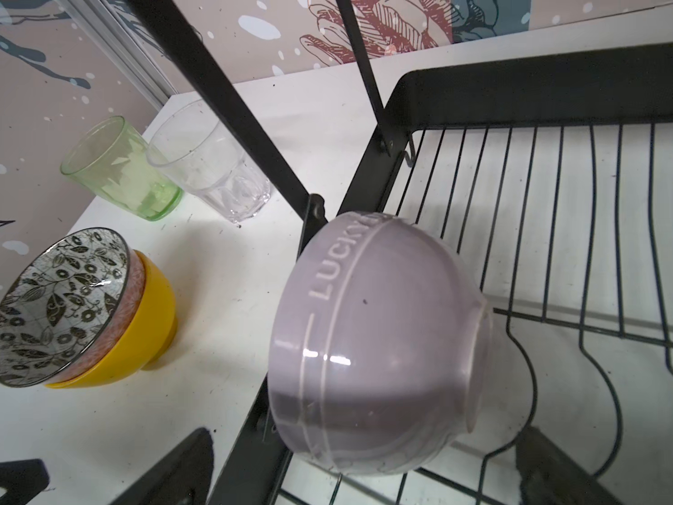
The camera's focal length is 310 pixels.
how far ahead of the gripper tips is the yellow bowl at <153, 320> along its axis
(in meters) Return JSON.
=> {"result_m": 0.144}
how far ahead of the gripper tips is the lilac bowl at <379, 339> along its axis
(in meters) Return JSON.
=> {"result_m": 0.019}
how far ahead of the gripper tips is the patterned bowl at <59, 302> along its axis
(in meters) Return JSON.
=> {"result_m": 0.167}
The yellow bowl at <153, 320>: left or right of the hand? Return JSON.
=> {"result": "left"}
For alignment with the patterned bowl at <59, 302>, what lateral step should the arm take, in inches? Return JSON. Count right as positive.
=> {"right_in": -10.5}
